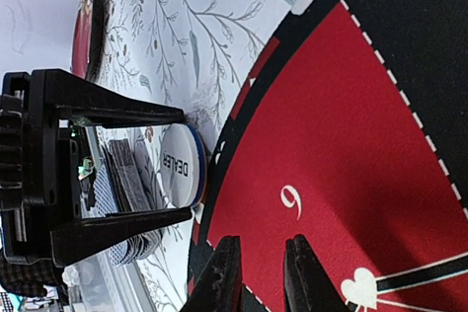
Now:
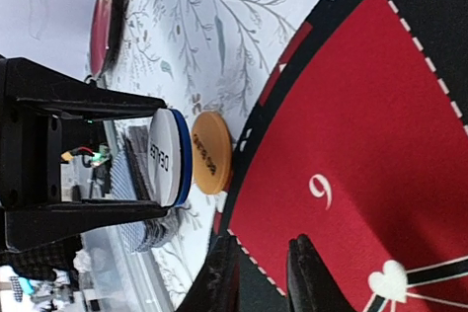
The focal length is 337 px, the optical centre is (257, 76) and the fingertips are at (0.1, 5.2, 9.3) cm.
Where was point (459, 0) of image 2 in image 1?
[419, 13]
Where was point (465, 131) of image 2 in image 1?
[427, 142]
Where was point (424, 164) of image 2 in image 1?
[387, 174]
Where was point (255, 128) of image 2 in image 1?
[228, 141]
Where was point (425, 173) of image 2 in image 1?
[389, 183]
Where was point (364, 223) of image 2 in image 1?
[334, 232]
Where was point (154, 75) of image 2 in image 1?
[133, 89]
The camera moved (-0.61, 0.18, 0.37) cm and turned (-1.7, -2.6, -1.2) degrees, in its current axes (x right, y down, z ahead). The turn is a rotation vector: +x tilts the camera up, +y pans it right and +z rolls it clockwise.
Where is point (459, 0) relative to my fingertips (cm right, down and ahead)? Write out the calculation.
In image 1: (419, 13)
Lens distortion: too large to triangulate
Estimated depth ≈ 8.2 cm
Right of the camera ≈ 5.7 cm
Down from the camera ≈ -2.1 cm
Offset = (right, down, depth) - fingertips = (5.7, -2.1, 8.2) - (0.1, 5.2, 9.3) = (5.6, -7.3, -1.1) cm
Is that point where the fingertips would close? no
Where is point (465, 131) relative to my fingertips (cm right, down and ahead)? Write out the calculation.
In image 1: (427, 142)
Lens distortion: too large to triangulate
Estimated depth ≈ 7.9 cm
Right of the camera ≈ 5.6 cm
Down from the camera ≈ 1.5 cm
Offset = (right, down, depth) - fingertips = (5.6, 1.5, 7.9) - (0.1, 5.2, 9.3) = (5.5, -3.7, -1.4) cm
Is that point where the fingertips would close? no
